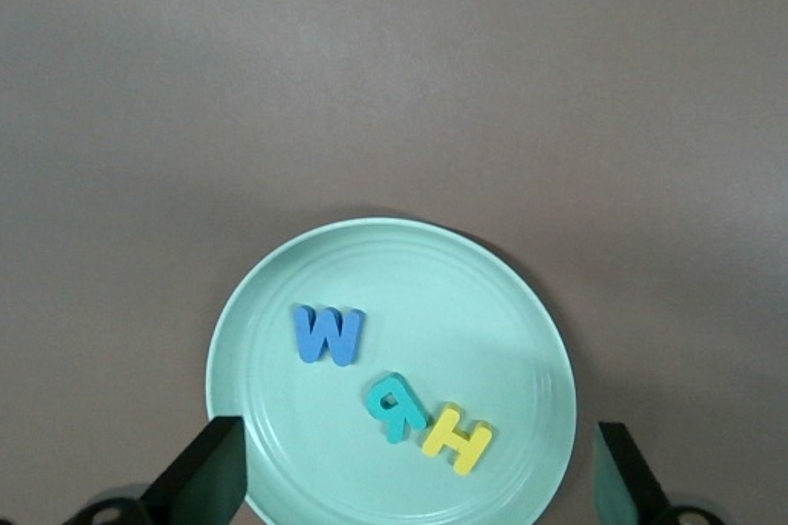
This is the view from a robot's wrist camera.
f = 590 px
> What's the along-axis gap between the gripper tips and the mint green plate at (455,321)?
16 cm.
